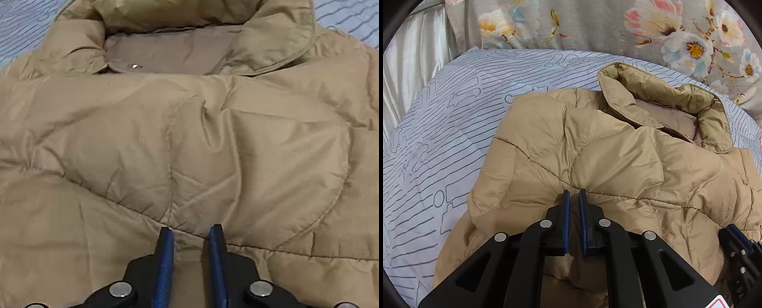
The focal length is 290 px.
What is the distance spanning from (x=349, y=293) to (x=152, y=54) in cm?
25.6

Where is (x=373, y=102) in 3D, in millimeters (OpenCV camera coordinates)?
(115, -33, 150)

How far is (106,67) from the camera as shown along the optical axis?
0.740ft

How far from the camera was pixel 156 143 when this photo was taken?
0.435 ft

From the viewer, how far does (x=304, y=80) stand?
0.568ft

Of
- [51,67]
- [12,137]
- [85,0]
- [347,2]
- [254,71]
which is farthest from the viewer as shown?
[347,2]

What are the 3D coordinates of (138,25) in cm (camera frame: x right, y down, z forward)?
(-5.6, -14.2, 29.1)

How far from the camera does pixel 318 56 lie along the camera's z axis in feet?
0.63

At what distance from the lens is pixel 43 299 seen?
0.10m

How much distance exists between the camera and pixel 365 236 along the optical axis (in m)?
0.10

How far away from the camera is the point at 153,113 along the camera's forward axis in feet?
0.46

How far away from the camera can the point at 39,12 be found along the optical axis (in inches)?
17.69

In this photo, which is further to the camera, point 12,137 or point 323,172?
point 12,137

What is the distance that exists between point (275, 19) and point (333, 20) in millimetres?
148

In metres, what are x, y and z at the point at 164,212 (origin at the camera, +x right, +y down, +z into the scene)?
(-0.011, 0.026, 0.125)

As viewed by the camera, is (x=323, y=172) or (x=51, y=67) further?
(x=51, y=67)

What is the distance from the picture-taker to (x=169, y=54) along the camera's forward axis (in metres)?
0.26

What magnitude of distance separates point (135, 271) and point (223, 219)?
0.153ft

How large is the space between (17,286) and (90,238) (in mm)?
47

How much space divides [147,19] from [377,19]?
0.999 feet

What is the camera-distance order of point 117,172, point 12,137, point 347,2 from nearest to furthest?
1. point 117,172
2. point 12,137
3. point 347,2

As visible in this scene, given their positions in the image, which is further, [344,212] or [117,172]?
[117,172]

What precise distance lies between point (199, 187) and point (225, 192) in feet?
0.04
